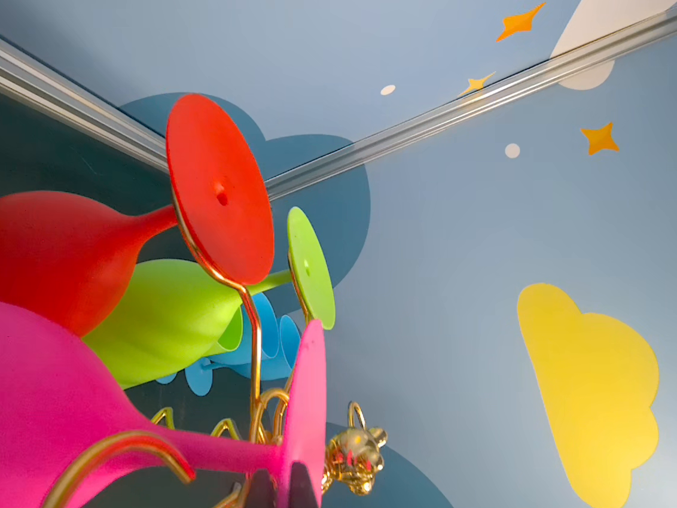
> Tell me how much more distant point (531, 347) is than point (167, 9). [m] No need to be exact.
0.39
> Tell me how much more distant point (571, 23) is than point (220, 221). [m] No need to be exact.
0.53
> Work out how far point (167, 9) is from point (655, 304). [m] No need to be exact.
0.82
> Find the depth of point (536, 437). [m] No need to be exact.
0.76
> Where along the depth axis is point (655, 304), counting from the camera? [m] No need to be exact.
0.74
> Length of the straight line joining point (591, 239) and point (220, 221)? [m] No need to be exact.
0.78
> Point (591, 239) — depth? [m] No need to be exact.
0.77
